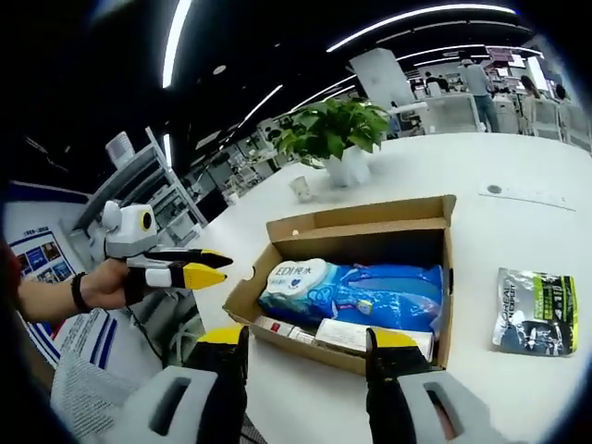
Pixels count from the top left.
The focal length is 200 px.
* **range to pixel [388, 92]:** 3732 millimetres
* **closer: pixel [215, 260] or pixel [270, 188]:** Pixel [215, 260]
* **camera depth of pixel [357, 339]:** 162 millimetres
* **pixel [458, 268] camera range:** 219 millimetres
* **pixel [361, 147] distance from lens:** 502 millimetres
